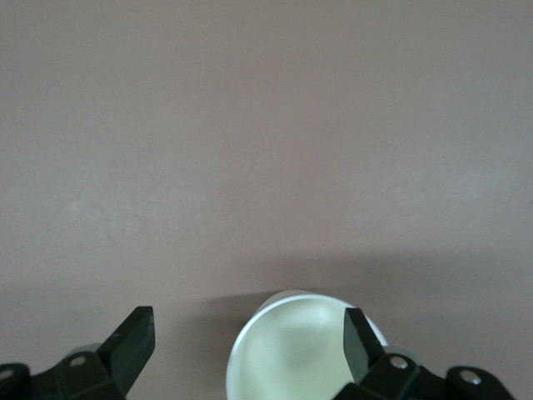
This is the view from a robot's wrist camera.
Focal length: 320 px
how far is the cup @ (x=287, y=352) in front of gripper along the direction its pointing
(in metres) roughly 0.055m
in gripper frame, up/down to the cup @ (x=287, y=352)? (in metres) down by 0.046m
How big is the sideways gap from the hand to the cup @ (x=287, y=352), and which way? (in metres) right by 0.023m
